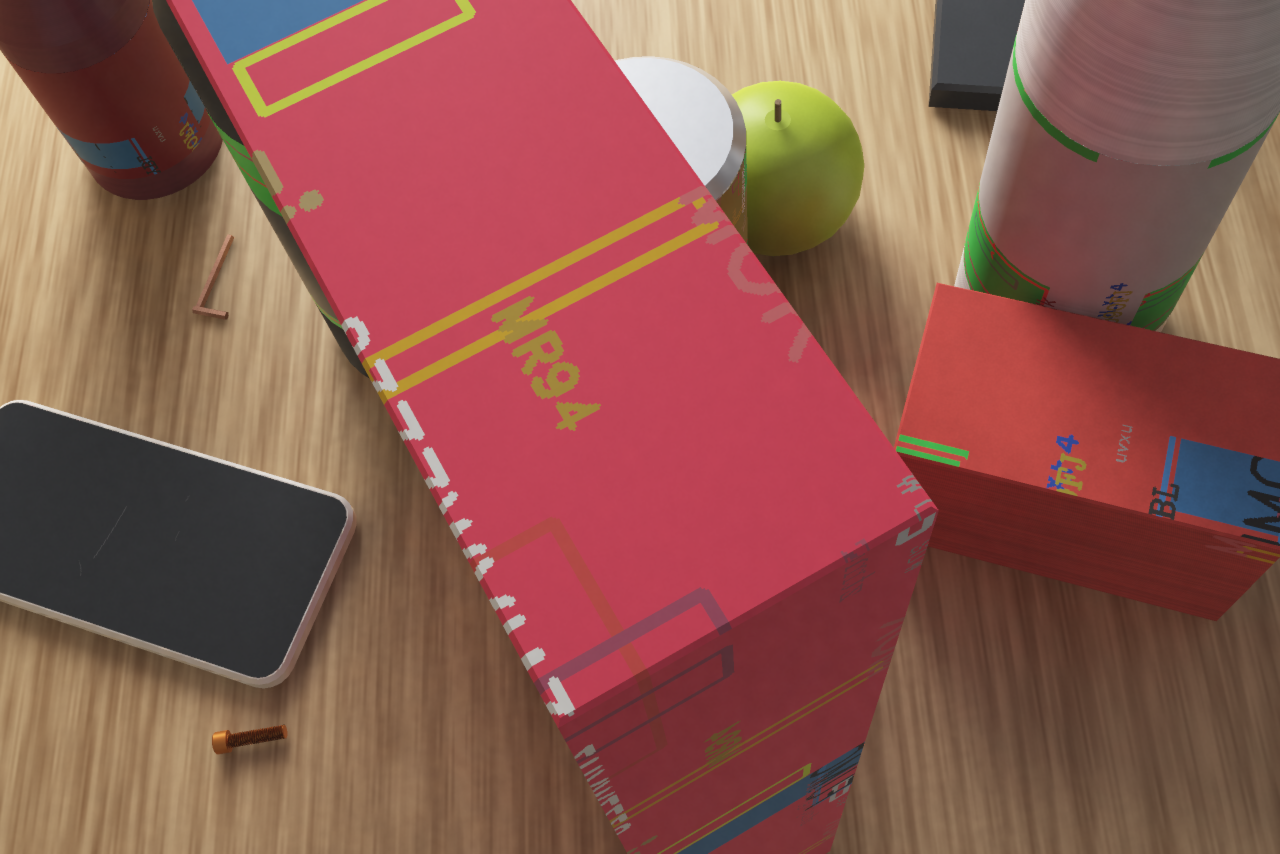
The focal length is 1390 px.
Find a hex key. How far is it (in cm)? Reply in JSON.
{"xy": [211, 282], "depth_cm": 56.4}
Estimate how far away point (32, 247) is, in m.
0.581
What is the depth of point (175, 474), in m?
0.521
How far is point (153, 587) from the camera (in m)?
0.503
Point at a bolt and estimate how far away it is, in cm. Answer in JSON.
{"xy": [246, 738], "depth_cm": 47.9}
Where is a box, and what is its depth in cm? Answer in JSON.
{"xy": [1096, 451], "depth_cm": 43.1}
